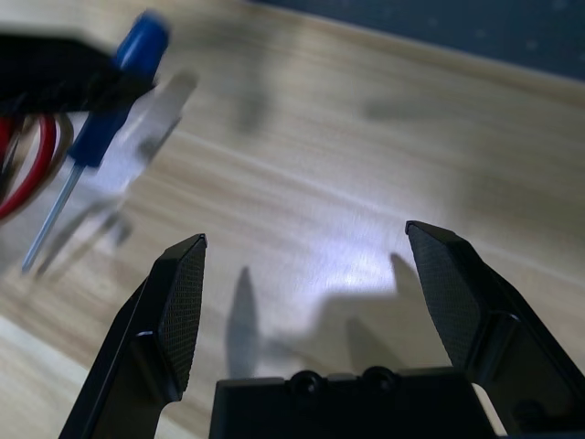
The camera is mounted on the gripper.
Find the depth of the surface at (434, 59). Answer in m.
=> 0.18 metres.
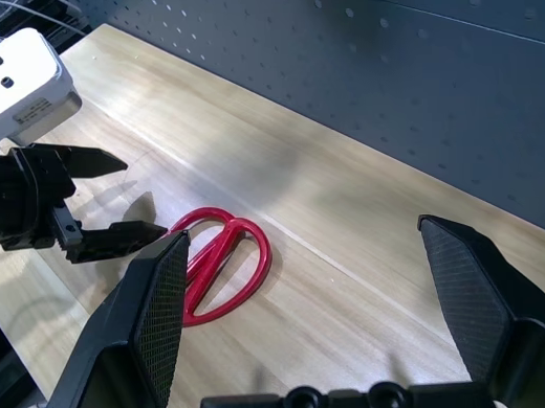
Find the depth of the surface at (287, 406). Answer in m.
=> 0.06 metres.
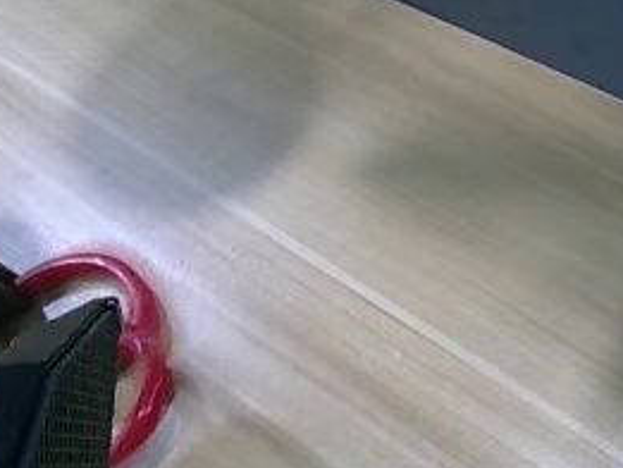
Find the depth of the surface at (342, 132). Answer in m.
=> 0.28 metres.
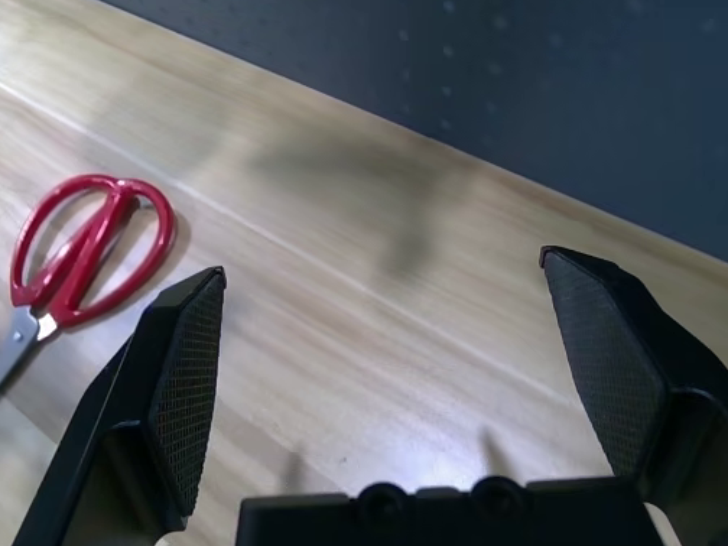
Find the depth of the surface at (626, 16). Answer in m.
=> 0.18 metres.
